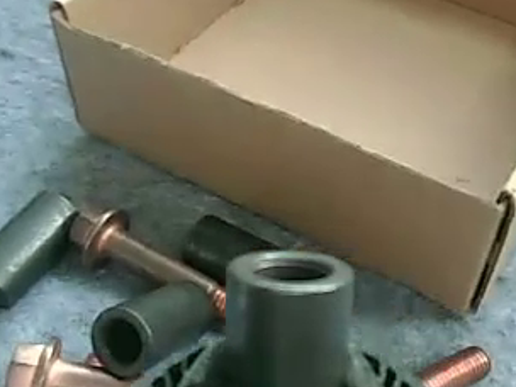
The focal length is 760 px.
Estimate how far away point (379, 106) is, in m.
0.292
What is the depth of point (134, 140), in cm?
25.8
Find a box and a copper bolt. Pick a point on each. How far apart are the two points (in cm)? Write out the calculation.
Box: at (353, 43), depth ≈ 31.6 cm
Copper bolt: at (100, 233), depth ≈ 22.7 cm
Gap in the image plane ≈ 11.0 cm
Depth gap = 31.6 − 22.7 = 8.9 cm
Distance = √(gap in the image plane² + depth gap²) = √(11.0² + 8.9²) = 14.1 cm
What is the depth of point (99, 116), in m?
0.258
